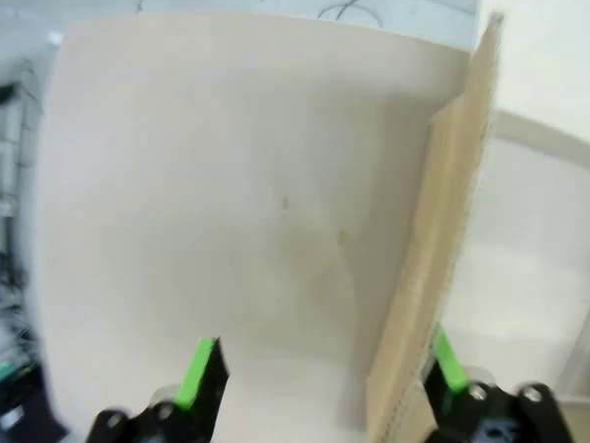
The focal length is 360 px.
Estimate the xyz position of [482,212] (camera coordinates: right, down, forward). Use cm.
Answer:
(16.5, -0.9, 28.8)

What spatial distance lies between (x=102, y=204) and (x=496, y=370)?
44.9 cm

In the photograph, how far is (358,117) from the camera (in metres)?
0.294

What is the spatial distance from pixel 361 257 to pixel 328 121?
121 millimetres

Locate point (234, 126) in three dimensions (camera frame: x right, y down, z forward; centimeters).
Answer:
(-5.5, -8.6, 31.3)

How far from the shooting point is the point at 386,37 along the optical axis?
0.279m

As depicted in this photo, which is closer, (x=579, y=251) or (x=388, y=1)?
(x=579, y=251)

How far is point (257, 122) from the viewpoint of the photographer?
309mm

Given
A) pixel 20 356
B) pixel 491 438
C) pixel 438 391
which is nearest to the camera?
pixel 491 438

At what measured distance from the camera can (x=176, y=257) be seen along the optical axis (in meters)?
0.342

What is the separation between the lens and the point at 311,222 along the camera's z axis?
0.314m

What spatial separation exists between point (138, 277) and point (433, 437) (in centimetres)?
34.3

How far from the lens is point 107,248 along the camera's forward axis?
356 mm

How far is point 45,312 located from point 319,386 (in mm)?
370

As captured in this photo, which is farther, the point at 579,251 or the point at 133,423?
the point at 579,251

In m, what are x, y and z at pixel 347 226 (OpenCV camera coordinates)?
(0.046, 0.004, 0.309)

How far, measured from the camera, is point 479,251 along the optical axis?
0.960ft

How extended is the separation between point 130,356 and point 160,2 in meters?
1.336

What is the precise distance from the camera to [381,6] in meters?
1.041

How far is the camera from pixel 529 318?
292mm

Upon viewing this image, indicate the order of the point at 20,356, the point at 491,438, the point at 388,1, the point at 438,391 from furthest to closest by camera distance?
the point at 20,356 → the point at 388,1 → the point at 438,391 → the point at 491,438

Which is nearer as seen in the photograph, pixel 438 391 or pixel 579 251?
pixel 438 391

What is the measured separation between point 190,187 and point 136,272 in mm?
113
